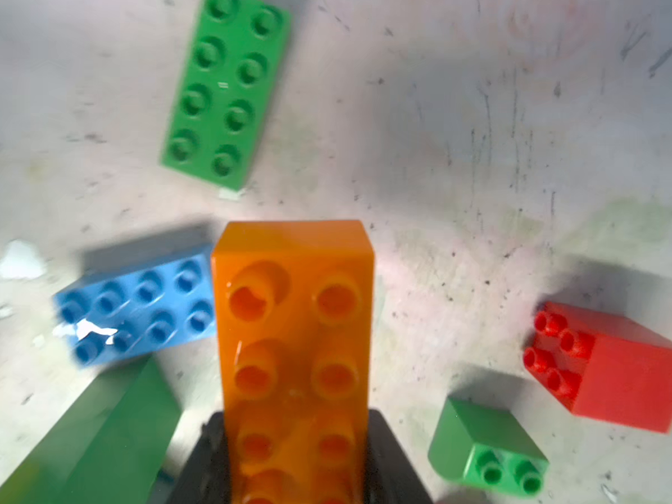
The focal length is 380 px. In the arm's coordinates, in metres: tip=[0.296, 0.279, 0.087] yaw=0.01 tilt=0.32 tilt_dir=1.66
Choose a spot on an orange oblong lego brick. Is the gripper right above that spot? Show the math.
Orange oblong lego brick: pixel (295, 362)
Going straight down, the gripper lands at: (290, 427)
Gap right in the picture ≈ 0.001 m
Gap up in the picture ≈ 0.024 m
Picture right, in the arm's axes = (cos(yaw), sin(yaw)) = (cos(0.01), sin(0.01)) = (1.000, 0.010)
Picture up, in the arm's axes = (-sin(yaw), cos(yaw)) = (-0.010, 1.000)
Move = gap right * picture right + gap up * picture up = 0.001 * (1.000, 0.010) + 0.024 * (-0.010, 1.000) = (0.001, 0.024) m
New position = tip + move = (0.296, 0.279) + (0.001, 0.024) = (0.297, 0.303) m
Length of the move = sqrt(0.001^2 + 0.024^2) = 0.024 m
Lined up (within 0.02 m)? 0.024 >= 0.02, so no
